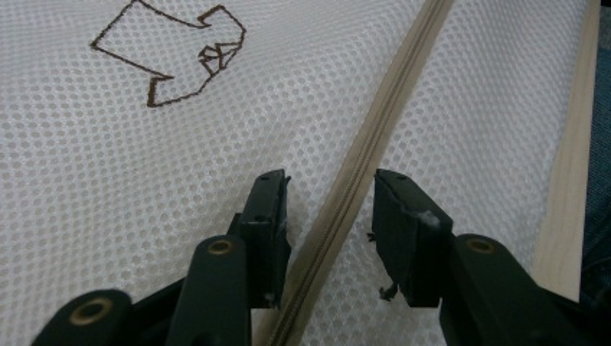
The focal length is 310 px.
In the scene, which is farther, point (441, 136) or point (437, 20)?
point (437, 20)

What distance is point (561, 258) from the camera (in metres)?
0.115

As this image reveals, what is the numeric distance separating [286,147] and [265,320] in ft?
0.216

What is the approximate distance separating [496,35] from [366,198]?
0.391ft

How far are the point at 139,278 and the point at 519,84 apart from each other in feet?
0.598

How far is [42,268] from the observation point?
0.309 feet

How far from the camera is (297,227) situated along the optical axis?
0.106 meters

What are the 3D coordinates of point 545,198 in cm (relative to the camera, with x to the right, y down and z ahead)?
(10.3, 1.1, 13.3)

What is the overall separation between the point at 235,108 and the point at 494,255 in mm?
111

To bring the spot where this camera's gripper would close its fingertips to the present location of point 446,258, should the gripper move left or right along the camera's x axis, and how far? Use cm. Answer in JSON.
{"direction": "right", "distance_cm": 2.2}

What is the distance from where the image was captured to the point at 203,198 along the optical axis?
0.346 feet

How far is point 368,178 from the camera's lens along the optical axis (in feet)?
0.374

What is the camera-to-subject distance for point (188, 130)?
0.136 m

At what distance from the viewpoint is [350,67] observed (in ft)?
0.476

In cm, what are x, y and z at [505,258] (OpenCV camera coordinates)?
(4.0, 1.7, 6.2)

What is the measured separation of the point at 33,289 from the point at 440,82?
0.168 metres

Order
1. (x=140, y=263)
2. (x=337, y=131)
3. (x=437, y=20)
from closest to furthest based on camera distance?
(x=140, y=263) < (x=337, y=131) < (x=437, y=20)

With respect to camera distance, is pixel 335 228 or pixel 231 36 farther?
pixel 231 36

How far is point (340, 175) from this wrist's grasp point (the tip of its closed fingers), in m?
0.011

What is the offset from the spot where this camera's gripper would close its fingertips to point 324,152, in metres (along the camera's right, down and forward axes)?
(-0.002, -0.016, 0.016)

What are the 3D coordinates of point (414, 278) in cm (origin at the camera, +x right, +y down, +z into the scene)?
(2.5, 2.5, 7.3)

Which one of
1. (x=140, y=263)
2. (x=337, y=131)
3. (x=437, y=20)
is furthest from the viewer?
(x=437, y=20)

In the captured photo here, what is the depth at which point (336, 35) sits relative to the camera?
0.155m

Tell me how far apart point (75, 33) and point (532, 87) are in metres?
0.224

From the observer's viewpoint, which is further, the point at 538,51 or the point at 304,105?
the point at 538,51

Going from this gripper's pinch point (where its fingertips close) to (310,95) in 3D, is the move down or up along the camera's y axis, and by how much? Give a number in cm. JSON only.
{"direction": "up", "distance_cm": 4.1}

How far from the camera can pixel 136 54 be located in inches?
5.79
